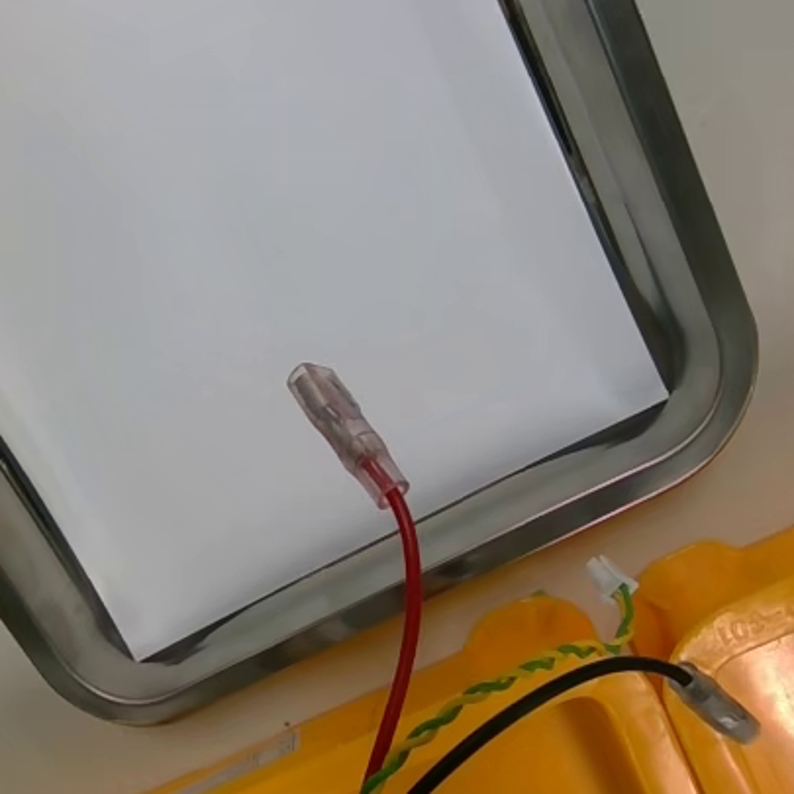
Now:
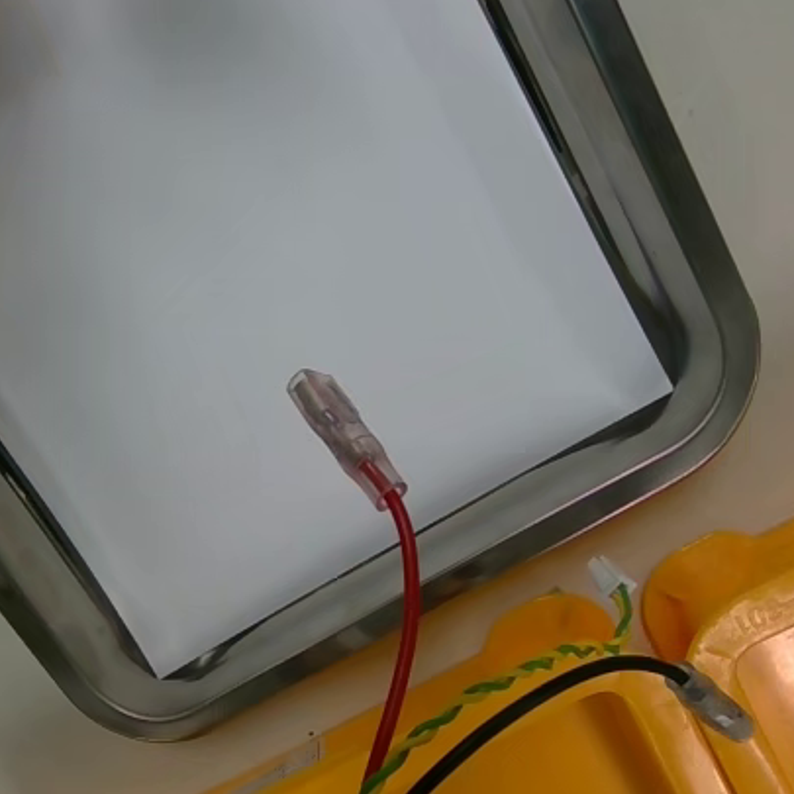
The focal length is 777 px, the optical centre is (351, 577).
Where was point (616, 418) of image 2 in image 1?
[610, 423]
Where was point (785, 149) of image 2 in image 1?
[793, 162]
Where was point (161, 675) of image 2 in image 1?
[139, 658]
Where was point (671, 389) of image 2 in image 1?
[666, 396]
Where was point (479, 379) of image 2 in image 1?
[474, 375]
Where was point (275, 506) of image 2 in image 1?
[262, 493]
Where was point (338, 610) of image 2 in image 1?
[320, 601]
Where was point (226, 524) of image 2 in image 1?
[212, 509]
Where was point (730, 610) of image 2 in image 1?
[713, 621]
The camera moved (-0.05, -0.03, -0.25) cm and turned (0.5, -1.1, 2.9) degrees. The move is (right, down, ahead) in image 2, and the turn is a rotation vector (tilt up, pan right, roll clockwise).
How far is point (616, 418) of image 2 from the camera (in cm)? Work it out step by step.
In image 1: (610, 423)
Lens distortion: small
Without the rotation = (610, 423) rotated by (-0.5, 1.1, -2.9) degrees = (618, 416)
Shift in x = 618 - 616 = 2 px, too small to triangulate
Depth by eye ≈ 25.9 cm
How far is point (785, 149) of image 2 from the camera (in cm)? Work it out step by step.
In image 1: (793, 162)
Lens distortion: small
Without the rotation = (793, 162) rotated by (-0.5, 1.1, -2.9) degrees = (789, 144)
Shift in y = 144 - 149 = -5 px, too small to triangulate
Depth by eye ≈ 23.8 cm
